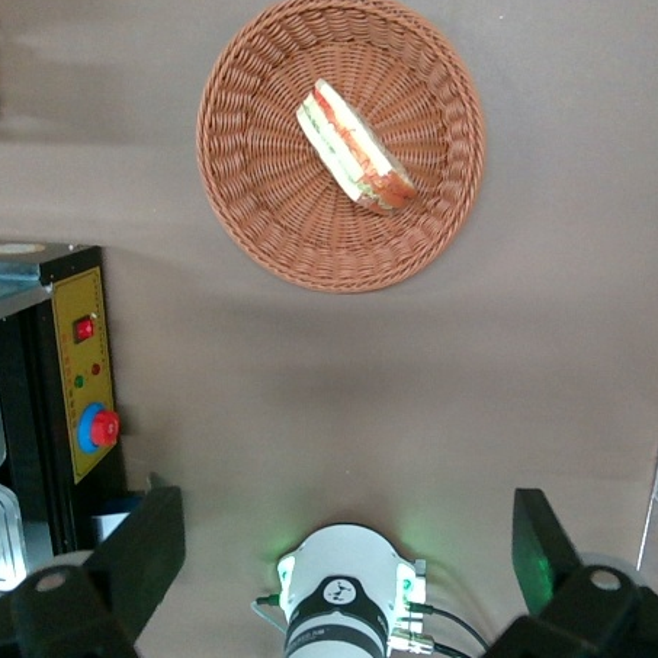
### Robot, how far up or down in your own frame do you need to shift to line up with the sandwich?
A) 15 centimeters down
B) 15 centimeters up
B

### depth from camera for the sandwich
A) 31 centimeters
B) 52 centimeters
B

